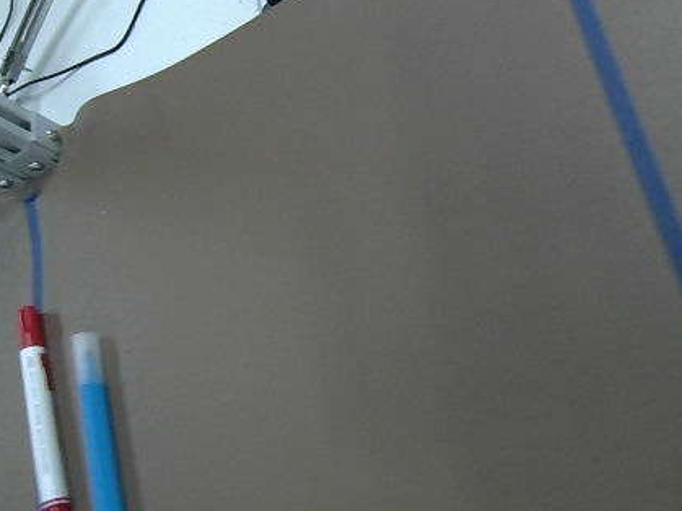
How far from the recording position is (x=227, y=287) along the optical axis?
1.458ft

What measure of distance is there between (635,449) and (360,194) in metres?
0.20

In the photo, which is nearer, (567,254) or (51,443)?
(567,254)

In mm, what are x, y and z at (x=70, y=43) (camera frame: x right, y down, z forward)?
(-280, -220, 807)

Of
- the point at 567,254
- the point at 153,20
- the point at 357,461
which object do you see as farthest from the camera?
the point at 153,20

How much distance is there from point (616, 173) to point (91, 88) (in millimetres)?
577

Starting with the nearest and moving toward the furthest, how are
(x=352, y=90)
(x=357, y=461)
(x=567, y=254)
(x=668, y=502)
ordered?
(x=668, y=502) → (x=567, y=254) → (x=357, y=461) → (x=352, y=90)

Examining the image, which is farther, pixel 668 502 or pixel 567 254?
pixel 567 254

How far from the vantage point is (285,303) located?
41.9 centimetres

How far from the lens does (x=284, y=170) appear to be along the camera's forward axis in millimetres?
451

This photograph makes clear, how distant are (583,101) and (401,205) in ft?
0.34

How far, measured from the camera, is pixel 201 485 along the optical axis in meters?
0.41

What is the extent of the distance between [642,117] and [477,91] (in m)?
0.09

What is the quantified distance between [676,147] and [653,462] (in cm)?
13.9

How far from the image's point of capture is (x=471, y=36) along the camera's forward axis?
1.345ft

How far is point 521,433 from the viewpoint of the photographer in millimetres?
326

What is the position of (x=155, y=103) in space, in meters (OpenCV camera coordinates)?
(-0.127, -0.105, 0.531)

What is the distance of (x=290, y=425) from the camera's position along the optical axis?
391 mm

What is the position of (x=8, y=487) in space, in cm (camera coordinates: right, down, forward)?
(-21.3, 14.9, 48.8)

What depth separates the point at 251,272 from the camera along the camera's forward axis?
0.44 m

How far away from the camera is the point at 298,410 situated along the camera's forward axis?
391mm

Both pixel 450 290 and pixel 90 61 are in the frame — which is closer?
pixel 450 290

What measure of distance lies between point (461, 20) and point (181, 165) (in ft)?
0.66
